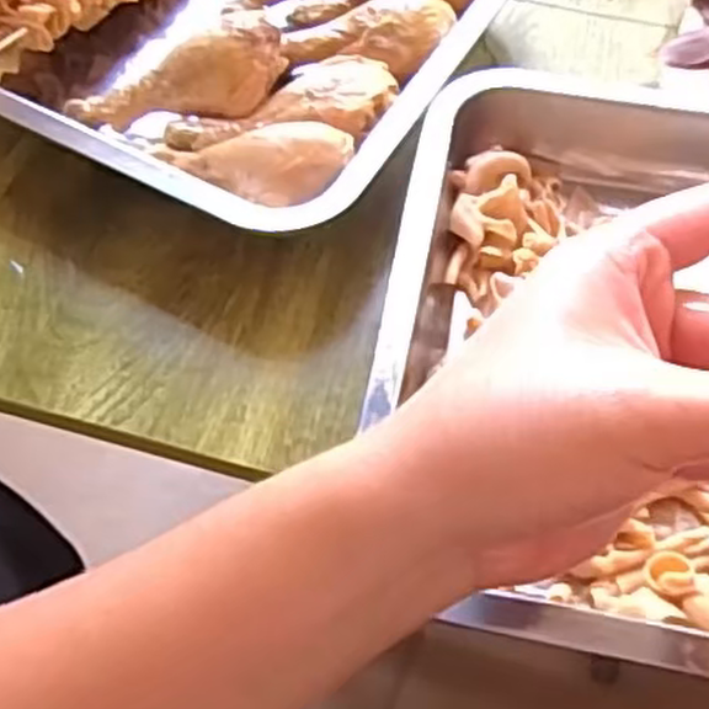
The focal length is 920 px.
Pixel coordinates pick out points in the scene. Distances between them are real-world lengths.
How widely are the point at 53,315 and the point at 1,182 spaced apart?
86 millimetres

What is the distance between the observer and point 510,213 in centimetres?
42.3

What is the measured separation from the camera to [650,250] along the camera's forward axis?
10.22 inches

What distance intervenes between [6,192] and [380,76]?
195 millimetres

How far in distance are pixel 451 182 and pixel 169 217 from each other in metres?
0.134

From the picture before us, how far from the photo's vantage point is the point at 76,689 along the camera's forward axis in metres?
0.256

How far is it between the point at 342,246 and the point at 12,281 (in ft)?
0.517

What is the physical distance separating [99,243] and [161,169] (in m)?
0.050

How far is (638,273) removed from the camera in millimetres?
259

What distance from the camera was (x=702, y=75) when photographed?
471 millimetres

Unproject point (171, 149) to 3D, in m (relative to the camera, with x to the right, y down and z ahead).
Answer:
(-0.088, -0.100, 0.440)

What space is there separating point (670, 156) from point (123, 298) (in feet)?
1.004

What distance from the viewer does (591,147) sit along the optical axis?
0.509 m

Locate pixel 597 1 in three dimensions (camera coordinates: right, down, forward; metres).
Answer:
(0.145, -0.210, 0.531)

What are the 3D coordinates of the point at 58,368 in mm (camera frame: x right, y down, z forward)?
(-128, 5, 404)

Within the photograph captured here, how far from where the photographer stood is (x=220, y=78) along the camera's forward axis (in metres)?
0.442

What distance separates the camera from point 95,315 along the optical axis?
1.369 feet

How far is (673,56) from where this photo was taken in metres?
0.478
